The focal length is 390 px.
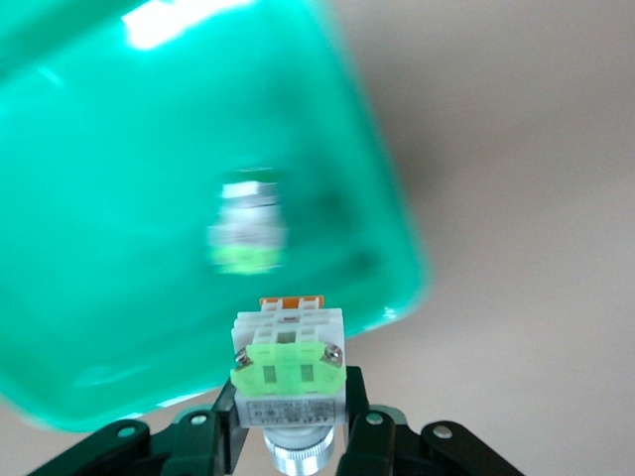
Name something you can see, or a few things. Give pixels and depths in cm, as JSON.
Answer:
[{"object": "green tray", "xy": [148, 149], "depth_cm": 23.9}, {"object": "light-green square-capped button", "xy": [288, 371], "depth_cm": 11.2}, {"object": "matching green button", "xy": [247, 233], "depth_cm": 26.6}]

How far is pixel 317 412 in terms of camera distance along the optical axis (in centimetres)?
12.0

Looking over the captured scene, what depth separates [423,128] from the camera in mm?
241

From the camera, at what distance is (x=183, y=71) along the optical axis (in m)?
0.22

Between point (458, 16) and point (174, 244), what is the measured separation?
229 millimetres

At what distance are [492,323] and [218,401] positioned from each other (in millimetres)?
271

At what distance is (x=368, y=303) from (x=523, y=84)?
17.7 cm

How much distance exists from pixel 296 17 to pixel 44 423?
35.7 centimetres

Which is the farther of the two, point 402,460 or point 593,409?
point 593,409

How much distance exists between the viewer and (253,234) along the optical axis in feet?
0.87

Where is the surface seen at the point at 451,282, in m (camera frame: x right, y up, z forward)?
(0.104, -0.032, 0.304)

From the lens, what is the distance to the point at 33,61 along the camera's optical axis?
209 mm

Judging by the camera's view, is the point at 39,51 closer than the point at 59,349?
Yes

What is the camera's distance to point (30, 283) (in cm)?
28.3

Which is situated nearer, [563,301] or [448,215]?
[448,215]

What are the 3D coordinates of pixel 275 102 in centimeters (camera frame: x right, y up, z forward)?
(-2.7, 8.3, 22.8)

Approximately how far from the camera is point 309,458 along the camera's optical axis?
0.13m

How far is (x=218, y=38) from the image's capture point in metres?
0.21
